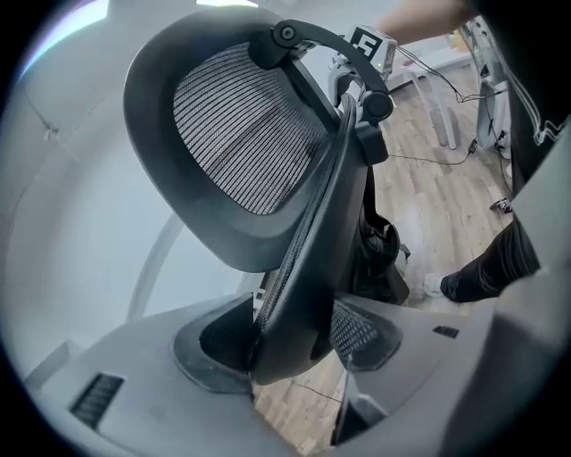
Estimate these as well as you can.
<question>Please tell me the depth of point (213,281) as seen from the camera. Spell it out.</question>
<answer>One hundred forty-five centimetres.</answer>
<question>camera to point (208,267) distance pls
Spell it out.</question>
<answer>One hundred forty-four centimetres.</answer>
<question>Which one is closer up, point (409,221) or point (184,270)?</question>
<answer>Point (409,221).</answer>
